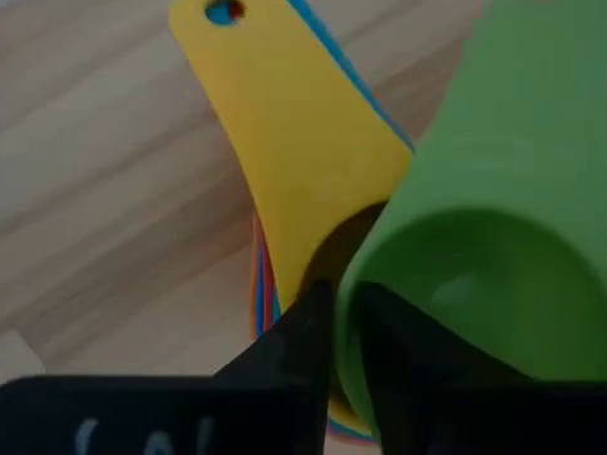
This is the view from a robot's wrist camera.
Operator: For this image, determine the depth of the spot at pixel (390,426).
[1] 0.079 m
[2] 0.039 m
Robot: 1
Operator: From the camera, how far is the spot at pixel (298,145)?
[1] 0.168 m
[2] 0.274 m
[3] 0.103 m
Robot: 3
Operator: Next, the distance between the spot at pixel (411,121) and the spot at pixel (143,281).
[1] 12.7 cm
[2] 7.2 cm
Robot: 1
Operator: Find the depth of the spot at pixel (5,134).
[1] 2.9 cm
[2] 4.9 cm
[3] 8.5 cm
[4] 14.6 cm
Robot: 4
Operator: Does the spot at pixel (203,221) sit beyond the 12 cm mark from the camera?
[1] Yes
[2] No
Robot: 1
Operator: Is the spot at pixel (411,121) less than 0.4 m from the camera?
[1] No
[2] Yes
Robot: 2
